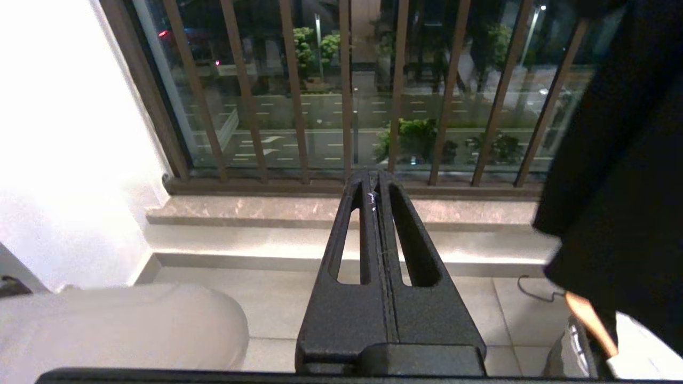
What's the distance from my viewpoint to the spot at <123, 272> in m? 1.069 meters
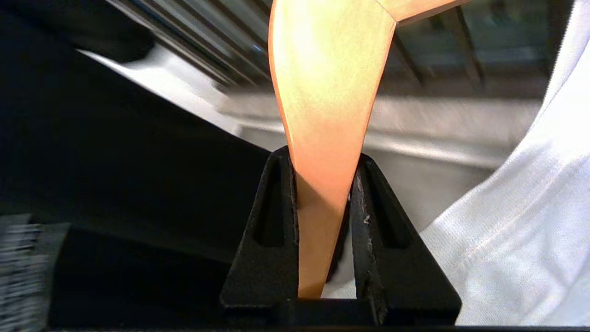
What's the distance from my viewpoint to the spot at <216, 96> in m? 1.372 meters
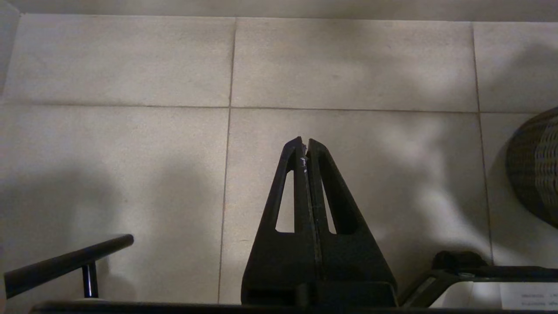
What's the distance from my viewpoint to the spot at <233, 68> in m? 0.696 meters
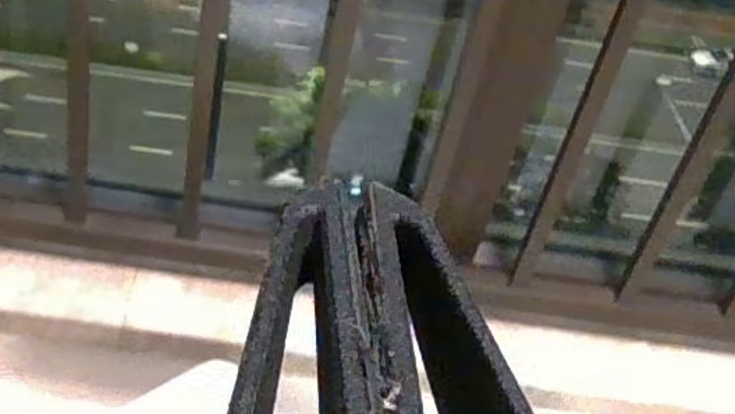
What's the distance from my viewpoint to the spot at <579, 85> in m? 0.960 meters
